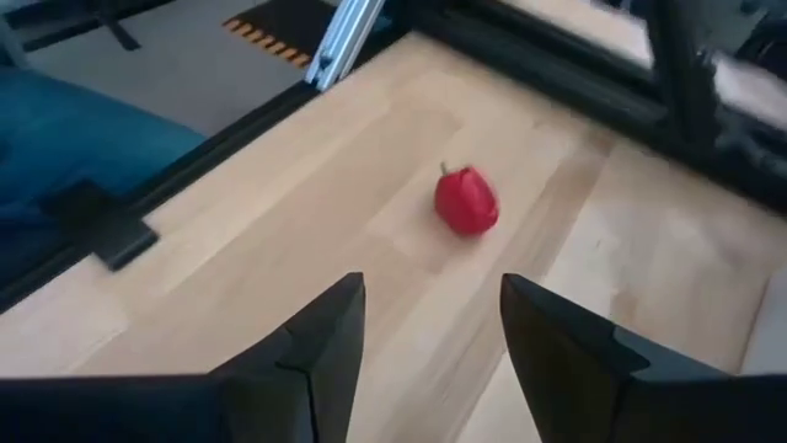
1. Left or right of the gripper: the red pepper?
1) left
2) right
2)
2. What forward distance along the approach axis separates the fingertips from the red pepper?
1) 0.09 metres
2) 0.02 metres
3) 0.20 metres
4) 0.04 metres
1)
